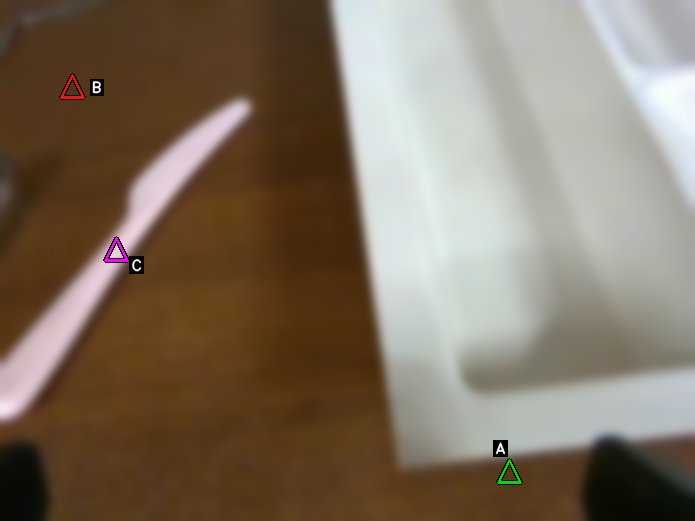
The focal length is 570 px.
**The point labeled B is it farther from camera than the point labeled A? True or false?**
true

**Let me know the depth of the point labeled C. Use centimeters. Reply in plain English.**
Close to 23.8 centimeters.

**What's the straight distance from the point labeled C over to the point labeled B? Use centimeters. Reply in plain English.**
About 12.5 centimeters apart.

